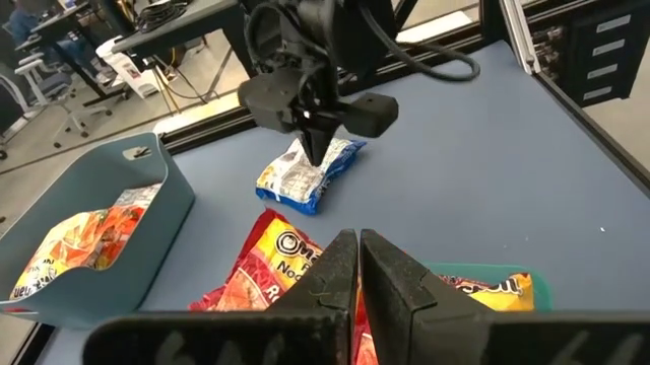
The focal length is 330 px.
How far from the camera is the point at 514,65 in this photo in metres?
0.499

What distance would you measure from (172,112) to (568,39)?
3154mm

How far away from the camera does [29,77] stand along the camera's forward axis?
10.331 ft

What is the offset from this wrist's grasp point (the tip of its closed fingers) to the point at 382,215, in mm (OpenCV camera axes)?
(54, 16, 281)

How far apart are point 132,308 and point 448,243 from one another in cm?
39.5

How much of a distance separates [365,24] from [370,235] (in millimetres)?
205

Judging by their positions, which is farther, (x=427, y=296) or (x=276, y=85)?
(x=276, y=85)

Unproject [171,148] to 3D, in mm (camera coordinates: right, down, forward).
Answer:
(-325, -77, 680)

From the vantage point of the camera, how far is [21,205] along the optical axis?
2.848m

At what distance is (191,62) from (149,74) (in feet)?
1.905

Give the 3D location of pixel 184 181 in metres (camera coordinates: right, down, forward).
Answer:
(-0.230, -0.006, 0.526)

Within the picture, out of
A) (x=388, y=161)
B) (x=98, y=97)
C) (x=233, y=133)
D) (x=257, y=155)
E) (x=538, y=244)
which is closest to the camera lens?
(x=538, y=244)

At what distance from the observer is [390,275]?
7.2 cm

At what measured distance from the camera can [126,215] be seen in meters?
0.437

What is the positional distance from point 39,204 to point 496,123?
65.9 centimetres

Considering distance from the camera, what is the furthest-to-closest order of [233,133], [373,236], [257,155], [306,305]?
[233,133] > [257,155] > [373,236] > [306,305]

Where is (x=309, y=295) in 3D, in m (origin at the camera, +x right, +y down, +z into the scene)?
(-0.004, 0.021, 0.063)

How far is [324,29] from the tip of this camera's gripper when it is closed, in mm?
199

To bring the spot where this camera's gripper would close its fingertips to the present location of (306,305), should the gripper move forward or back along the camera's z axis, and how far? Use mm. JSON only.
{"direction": "back", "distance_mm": 51}

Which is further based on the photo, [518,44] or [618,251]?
[518,44]

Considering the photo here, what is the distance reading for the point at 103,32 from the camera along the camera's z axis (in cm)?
374.4

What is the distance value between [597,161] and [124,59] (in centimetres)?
395.4

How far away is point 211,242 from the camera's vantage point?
46.4 centimetres

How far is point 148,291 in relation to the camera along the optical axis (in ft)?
1.448

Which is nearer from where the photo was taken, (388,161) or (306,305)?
(306,305)

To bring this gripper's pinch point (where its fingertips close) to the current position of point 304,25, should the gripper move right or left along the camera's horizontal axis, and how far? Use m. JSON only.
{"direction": "left", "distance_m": 0.031}

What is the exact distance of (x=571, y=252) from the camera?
0.288 meters
